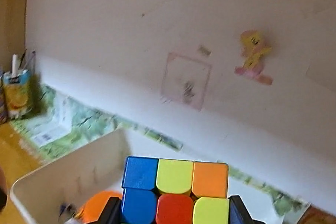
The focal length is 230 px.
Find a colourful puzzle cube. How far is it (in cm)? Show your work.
Position in the image: (174, 211)
Edge pixels: (121, 208), (229, 217)
Span in pixels = √((229 - 121)² + (217 - 208)²) = 108 px
Real span ≈ 5.3 cm
Distance from the camera = focal length × real span / span in pixels = 230 × 5.3 / 108 = 11.3 cm
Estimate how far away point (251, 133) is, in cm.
29.8
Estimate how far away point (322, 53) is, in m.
0.210
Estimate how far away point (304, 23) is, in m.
0.208
